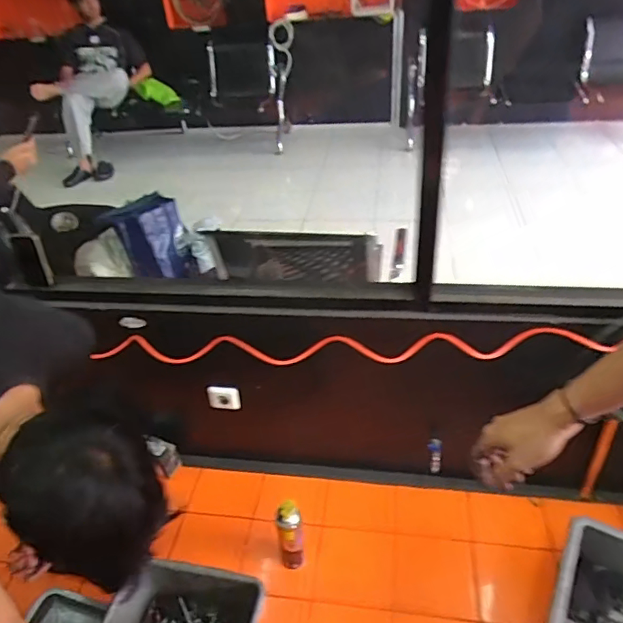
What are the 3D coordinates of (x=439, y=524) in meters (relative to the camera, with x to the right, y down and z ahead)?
(0.340, 0.569, 1.380)

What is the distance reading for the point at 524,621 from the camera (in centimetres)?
118.3

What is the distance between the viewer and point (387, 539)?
136.6 centimetres

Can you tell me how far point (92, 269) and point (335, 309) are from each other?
2.817 ft

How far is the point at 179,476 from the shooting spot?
59.13 inches

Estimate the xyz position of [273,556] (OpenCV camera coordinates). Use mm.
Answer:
(-95, 616, 1303)

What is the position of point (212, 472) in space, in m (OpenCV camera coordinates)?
(-0.293, 0.477, 1.533)

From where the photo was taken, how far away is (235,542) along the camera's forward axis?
135.6 cm

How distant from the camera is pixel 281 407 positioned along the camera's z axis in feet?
4.706

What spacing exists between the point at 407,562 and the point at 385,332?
1.973 ft

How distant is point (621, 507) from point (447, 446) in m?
0.459

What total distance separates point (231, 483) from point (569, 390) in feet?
3.813

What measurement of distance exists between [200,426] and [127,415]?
0.663 ft

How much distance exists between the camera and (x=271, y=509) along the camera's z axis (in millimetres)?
1433

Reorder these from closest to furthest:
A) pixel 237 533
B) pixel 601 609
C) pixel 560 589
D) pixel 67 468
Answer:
pixel 67 468, pixel 560 589, pixel 601 609, pixel 237 533

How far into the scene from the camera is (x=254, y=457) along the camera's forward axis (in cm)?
154.3

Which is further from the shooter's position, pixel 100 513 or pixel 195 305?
pixel 195 305

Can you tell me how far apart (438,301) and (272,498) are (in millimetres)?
737

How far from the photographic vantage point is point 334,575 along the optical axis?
1301mm

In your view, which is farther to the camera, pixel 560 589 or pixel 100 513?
pixel 560 589

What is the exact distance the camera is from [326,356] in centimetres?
134.7

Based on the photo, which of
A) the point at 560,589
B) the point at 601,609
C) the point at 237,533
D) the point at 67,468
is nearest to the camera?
the point at 67,468

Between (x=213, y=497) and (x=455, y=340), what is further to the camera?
(x=213, y=497)
